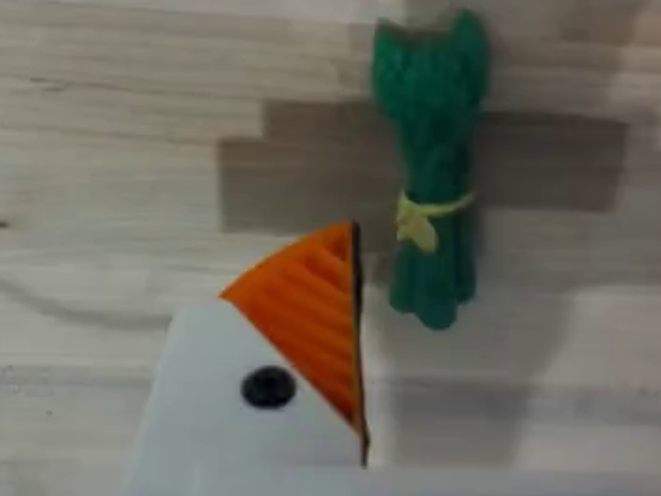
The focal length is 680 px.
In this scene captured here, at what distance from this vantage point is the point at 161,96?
21.3 cm

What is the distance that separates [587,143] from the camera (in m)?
0.220

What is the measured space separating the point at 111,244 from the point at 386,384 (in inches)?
4.66

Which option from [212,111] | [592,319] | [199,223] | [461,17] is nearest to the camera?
[461,17]

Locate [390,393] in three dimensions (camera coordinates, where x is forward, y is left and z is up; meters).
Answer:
(0.276, -0.024, -0.059)

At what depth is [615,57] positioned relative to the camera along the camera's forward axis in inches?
8.10

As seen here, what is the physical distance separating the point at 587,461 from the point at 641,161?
14.2 cm

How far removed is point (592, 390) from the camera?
0.902ft

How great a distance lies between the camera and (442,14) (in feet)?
0.655

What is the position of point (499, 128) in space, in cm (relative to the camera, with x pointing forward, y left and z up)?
(21.8, -5.5, 3.9)

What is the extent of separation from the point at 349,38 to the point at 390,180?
4.9 centimetres

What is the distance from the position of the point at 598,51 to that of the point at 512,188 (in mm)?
51

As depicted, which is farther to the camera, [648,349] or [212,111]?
[648,349]

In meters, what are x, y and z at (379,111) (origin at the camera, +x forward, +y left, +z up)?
(0.215, -0.016, 0.043)

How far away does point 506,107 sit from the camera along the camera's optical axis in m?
0.214

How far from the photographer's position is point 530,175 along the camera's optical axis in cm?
22.6

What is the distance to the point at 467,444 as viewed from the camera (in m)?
0.291

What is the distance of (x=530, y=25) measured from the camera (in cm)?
20.1

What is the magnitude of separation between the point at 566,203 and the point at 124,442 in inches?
7.92

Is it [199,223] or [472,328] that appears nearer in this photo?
[199,223]

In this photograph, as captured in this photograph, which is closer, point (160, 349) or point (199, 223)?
point (199, 223)

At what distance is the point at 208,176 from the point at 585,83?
0.409ft

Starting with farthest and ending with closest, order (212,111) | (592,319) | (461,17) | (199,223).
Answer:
(592,319), (199,223), (212,111), (461,17)
